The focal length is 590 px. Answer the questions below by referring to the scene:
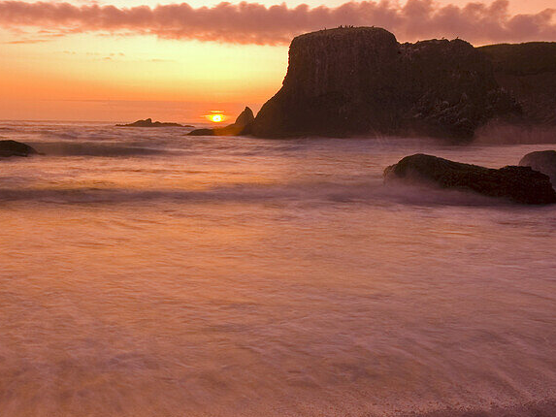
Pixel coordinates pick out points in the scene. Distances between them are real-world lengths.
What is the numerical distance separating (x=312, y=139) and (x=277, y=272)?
50.7 metres

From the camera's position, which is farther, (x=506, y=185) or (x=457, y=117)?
(x=457, y=117)

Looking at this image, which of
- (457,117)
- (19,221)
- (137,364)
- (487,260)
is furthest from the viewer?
(457,117)

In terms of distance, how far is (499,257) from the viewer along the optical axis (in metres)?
7.07

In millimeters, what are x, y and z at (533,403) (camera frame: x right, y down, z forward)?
(1277, 1003, 3207)

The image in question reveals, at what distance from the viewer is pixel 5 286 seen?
4.89 metres

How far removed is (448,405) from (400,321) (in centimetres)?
131

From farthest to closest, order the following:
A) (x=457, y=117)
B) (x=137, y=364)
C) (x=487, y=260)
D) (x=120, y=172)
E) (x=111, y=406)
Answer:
1. (x=457, y=117)
2. (x=120, y=172)
3. (x=487, y=260)
4. (x=137, y=364)
5. (x=111, y=406)

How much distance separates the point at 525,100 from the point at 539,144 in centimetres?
2316

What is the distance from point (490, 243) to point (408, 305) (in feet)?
11.5

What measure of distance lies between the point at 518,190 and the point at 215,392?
33.6 ft

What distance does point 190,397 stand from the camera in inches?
118

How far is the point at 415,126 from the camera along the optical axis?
57.8 meters

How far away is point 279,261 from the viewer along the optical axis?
21.3ft

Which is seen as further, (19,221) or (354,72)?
(354,72)

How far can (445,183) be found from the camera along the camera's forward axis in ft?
42.1

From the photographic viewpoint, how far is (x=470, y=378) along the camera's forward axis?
3475mm

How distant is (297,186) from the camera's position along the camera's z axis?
15954mm

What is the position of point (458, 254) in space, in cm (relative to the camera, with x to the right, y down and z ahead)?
(202, 54, 717)

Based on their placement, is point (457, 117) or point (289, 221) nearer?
point (289, 221)

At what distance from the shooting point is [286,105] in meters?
60.2

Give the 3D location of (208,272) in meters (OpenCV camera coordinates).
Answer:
(-0.69, 0.64, 5.76)

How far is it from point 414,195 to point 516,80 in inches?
2762
